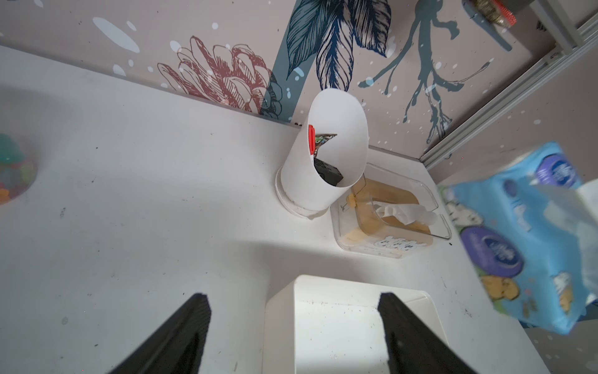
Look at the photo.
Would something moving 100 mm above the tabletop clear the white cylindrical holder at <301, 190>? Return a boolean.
false
